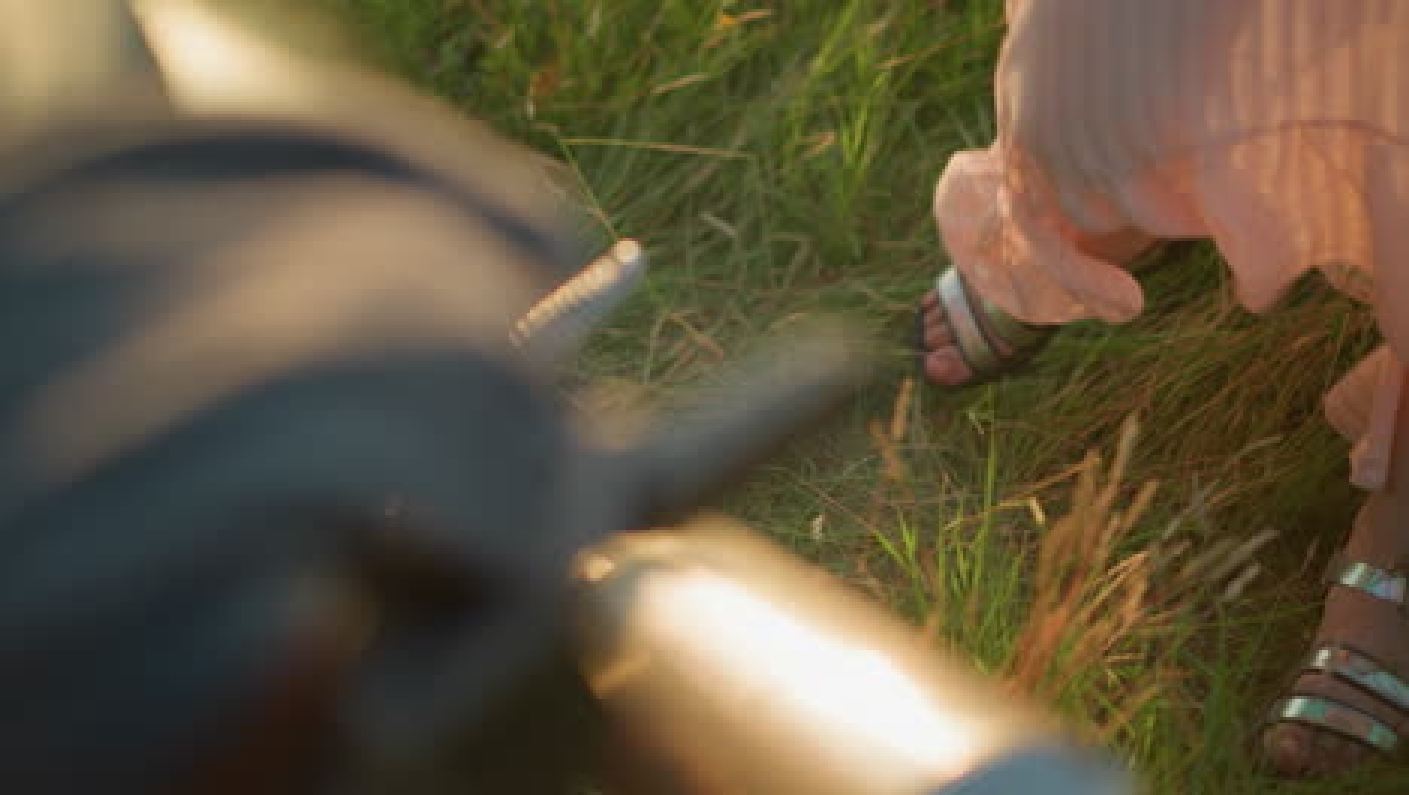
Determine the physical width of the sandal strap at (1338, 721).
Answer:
0.02 m
